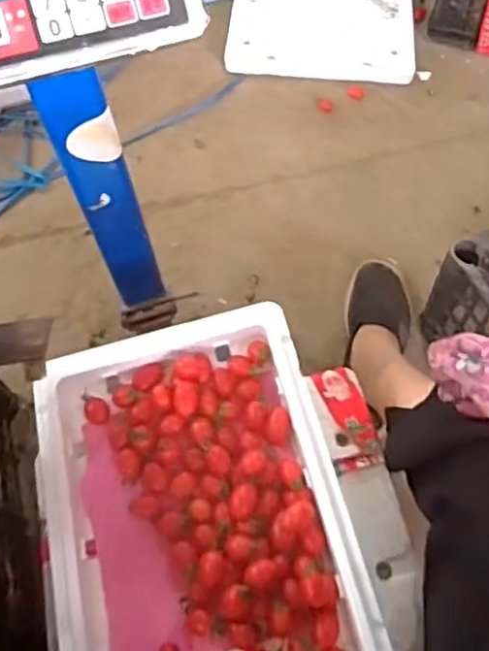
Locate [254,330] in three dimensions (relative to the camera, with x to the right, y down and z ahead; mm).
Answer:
(11, -3, 715)

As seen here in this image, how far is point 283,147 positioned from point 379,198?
0.602 ft

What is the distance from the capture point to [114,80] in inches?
45.73

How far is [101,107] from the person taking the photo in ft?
1.87

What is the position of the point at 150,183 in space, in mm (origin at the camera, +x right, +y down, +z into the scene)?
(-160, -247, 1116)

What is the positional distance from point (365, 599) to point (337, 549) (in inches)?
1.76

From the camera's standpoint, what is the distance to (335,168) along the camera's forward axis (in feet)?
3.64

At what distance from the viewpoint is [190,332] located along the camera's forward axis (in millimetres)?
733

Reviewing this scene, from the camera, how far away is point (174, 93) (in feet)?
3.85

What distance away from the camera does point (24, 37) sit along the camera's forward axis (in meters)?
0.43

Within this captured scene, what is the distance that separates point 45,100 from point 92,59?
0.11 metres

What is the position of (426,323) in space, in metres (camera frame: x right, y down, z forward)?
(0.264, -0.013, 0.993)

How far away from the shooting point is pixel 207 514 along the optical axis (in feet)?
2.29

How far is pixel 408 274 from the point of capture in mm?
1054

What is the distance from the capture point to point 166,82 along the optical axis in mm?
1167

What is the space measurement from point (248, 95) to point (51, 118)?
648mm
